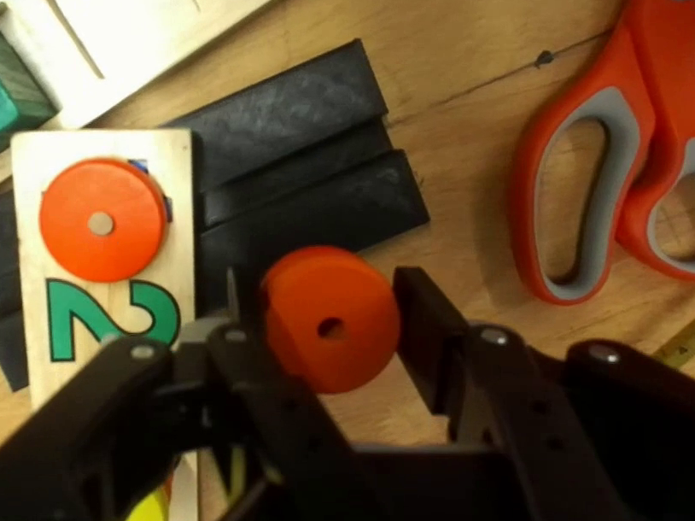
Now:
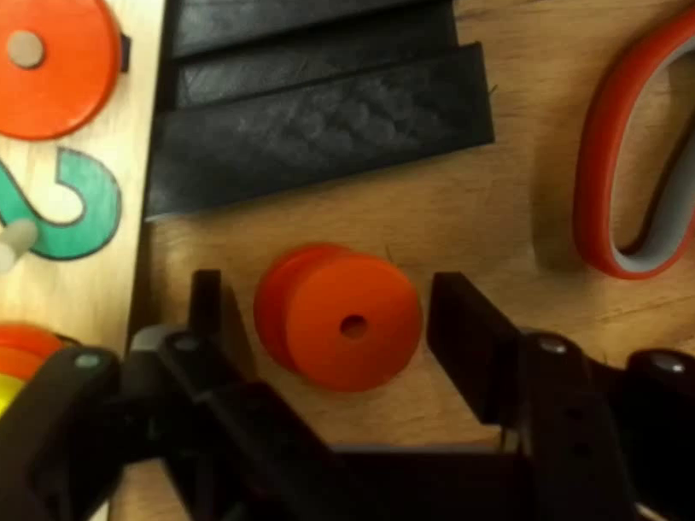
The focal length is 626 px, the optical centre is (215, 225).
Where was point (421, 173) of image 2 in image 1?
[384, 247]
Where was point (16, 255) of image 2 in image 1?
hidden
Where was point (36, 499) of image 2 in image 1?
on the gripper
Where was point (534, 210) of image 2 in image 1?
[482, 260]
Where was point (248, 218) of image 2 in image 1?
hidden
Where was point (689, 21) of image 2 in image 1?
[569, 99]
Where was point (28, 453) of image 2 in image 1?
on the gripper
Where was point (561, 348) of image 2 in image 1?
on the gripper
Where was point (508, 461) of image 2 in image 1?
on the gripper
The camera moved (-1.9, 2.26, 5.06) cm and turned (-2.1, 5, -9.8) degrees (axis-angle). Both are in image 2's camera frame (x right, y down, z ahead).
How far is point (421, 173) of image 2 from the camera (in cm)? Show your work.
Same point in image 1: (384, 247)
Lens distortion: small
With the camera's turn undone = (384, 247) rotated by (2.1, -5, 9.8) degrees = (323, 247)
Shift in x = 323 - 421 = -98 px
Pixels from centre = 323 - 215 = 108 px
Depth = (focal length * move right - pixels from centre * move ahead) / shift = (626 * (-1.9) - 108 * 5.06) / (-98) = (-1189.4 - 546.48) / (-98) = -1735.88 / (-98) = 17.7 cm
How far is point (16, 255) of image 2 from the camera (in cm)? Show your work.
Same point in image 1: hidden, so can't triangulate
Depth by eye ≈ 13.2 cm
